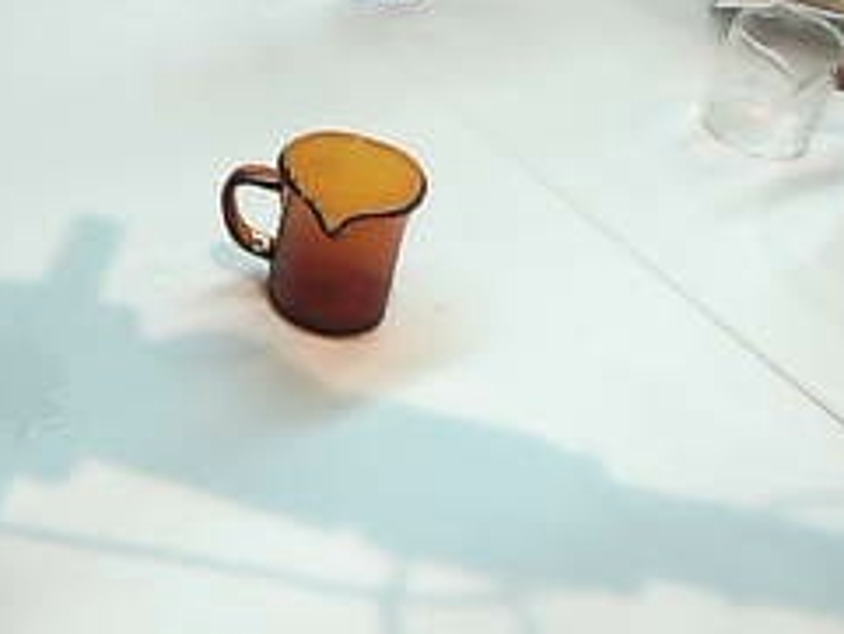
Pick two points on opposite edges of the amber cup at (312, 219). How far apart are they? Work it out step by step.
Physical size: about 7.4 cm
Edge pixels: (282, 312), (341, 136)
Size in the image = sqrt((341 - 282)^2 + (312 - 136)^2) = 186 px
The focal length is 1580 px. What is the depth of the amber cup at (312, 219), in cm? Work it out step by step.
Distance = focal length * physical size / size in the image = 1580 * 7.4 / 186 = 62.9 cm
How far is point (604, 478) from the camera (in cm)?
61.7
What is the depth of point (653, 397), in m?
0.659
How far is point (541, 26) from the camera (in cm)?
86.9
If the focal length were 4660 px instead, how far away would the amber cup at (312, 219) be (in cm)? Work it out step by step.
Distance = focal length * physical size / size in the image = 4660 * 7.4 / 186 = 185.4 cm
